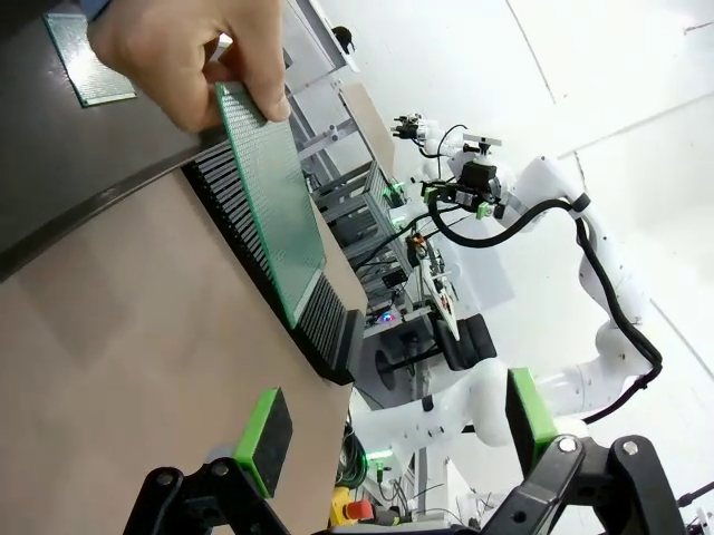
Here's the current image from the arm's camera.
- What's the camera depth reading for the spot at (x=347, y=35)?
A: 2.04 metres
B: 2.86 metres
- B
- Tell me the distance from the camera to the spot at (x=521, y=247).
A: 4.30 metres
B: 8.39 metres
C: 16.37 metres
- A
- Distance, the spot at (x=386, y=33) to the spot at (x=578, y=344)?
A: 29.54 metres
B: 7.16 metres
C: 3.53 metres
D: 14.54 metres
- C
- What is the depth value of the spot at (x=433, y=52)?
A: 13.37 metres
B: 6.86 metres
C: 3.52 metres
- C
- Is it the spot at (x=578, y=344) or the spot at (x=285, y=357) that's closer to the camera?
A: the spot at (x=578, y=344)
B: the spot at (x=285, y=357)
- B
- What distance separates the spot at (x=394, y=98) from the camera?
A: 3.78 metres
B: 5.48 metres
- A
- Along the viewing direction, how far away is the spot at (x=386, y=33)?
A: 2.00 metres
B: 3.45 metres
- B
